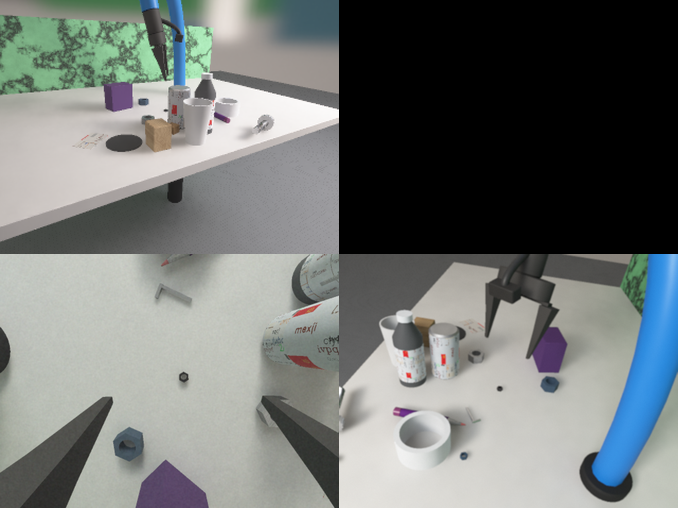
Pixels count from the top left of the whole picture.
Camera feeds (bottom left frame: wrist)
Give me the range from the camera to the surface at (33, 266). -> In this image, the depth of the surface at (33, 266) is roughly 22.3 centimeters.
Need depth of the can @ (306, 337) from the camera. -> From the lens, the can @ (306, 337) is about 15.2 centimeters away.
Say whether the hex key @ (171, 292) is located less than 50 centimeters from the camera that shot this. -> yep
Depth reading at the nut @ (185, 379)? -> Looking through the camera, the nut @ (185, 379) is about 23.7 centimeters away.
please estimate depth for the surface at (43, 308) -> The camera depth at the surface at (43, 308) is 23.2 centimeters.
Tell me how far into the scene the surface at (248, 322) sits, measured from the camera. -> The distance from the camera to the surface at (248, 322) comes out to 22.7 centimeters.
